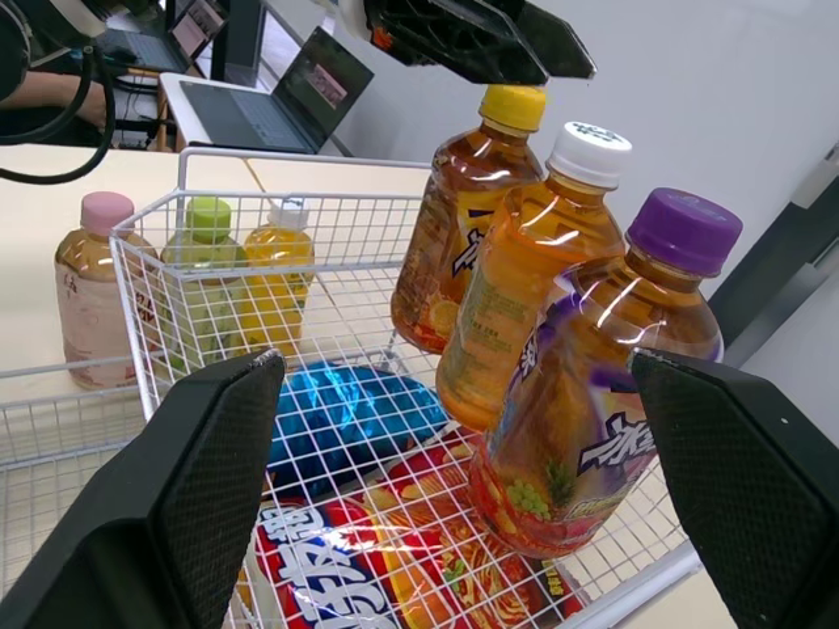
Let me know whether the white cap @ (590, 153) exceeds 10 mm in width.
yep
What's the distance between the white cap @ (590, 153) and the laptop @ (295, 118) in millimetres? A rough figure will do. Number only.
1074
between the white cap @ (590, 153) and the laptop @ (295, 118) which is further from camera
laptop
